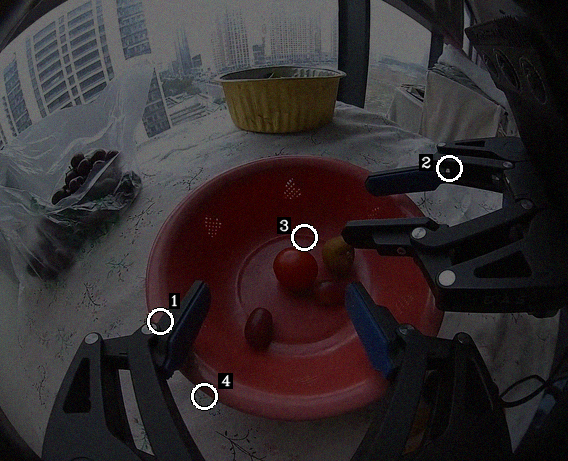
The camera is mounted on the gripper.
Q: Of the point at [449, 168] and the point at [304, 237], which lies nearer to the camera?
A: the point at [449, 168]
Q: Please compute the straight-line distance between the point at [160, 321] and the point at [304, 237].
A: 5.9 inches
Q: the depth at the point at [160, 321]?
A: 3.0 inches
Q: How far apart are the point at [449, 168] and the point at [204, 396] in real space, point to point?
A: 8.9 inches
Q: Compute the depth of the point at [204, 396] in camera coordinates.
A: 4.5 inches
